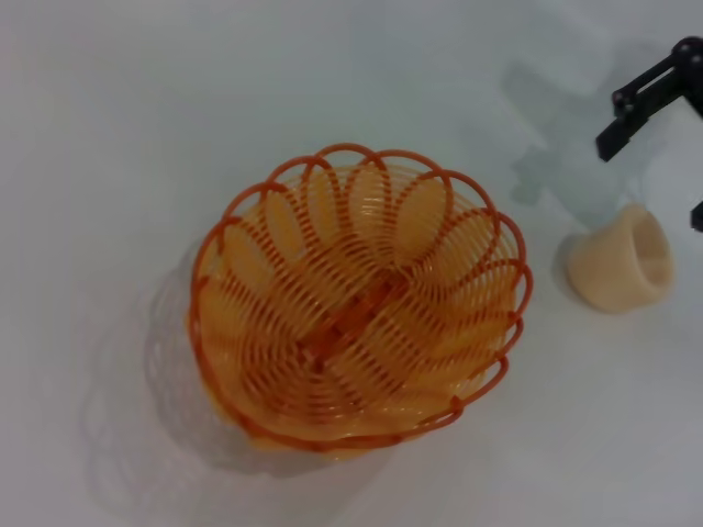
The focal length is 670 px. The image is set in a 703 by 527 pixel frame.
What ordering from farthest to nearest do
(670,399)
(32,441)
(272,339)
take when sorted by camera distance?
(670,399), (272,339), (32,441)

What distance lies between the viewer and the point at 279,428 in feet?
0.863

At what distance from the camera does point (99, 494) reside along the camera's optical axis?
9.77 inches

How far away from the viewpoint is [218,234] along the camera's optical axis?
0.275 m

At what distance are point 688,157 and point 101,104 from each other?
42.3cm

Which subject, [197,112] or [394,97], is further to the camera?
[394,97]

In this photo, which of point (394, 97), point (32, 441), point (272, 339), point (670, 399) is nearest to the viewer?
point (32, 441)

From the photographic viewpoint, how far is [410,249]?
0.344 metres

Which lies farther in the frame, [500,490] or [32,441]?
[500,490]

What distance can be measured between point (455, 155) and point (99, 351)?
0.251m

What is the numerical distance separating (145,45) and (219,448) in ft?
0.806

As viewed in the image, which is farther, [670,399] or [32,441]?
[670,399]

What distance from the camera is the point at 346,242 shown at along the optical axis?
13.21 inches

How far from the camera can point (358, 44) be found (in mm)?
463

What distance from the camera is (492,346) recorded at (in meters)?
0.292

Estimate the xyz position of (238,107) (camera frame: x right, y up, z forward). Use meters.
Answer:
(-0.061, 0.093, 0.389)

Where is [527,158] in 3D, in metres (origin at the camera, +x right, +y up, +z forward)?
(0.123, 0.072, 0.451)

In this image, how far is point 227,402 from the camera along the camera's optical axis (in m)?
0.240

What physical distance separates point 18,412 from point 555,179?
345 millimetres

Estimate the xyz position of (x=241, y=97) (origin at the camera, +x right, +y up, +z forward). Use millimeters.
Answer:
(-61, 100, 395)

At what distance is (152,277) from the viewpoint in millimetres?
307

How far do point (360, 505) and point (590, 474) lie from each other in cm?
12.0
